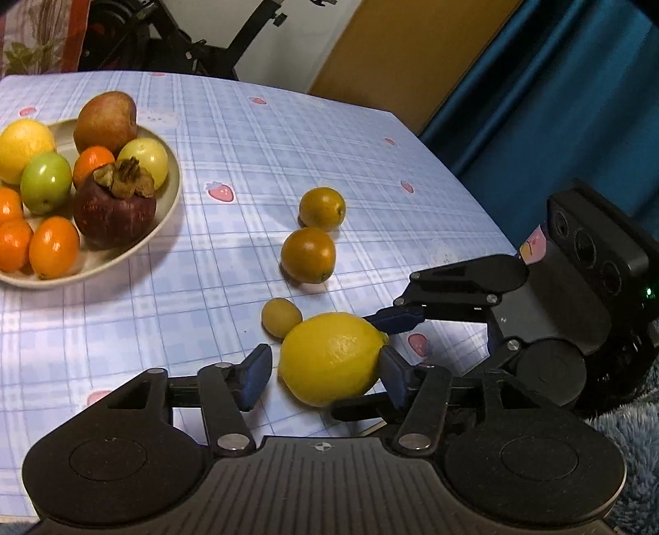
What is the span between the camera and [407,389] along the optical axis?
0.098 meters

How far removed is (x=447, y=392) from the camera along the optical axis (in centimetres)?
8.2

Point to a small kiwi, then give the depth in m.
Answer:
(281, 317), 0.177 m

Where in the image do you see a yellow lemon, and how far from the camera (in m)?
[332,357], 0.138 m

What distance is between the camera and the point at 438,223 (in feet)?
1.303

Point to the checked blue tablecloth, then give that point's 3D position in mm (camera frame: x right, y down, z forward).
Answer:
(247, 144), at (-85, -140, 301)

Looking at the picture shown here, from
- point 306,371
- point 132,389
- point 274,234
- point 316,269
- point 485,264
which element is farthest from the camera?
point 274,234

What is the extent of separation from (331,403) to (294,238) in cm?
11.0

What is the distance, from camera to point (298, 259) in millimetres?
202

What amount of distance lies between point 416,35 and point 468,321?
711mm

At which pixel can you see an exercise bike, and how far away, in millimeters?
(198, 45), 654 millimeters

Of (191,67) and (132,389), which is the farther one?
(191,67)

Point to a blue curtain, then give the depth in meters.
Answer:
[556, 103], 0.435 meters

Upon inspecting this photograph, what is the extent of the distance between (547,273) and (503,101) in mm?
649

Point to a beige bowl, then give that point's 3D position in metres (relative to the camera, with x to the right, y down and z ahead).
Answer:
[167,202], at (-0.109, -0.050, 0.187)

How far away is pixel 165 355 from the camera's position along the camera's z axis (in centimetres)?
14.4

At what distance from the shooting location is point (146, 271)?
16.7 centimetres

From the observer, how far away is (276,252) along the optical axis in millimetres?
227

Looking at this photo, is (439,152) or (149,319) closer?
(149,319)

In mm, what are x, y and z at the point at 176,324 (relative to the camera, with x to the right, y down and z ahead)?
(-85, 28, 158)

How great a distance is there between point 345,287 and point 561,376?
16.7cm

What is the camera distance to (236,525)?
0.035 metres

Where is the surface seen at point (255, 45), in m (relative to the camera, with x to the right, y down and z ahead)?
(-0.299, -0.965, 1.002)
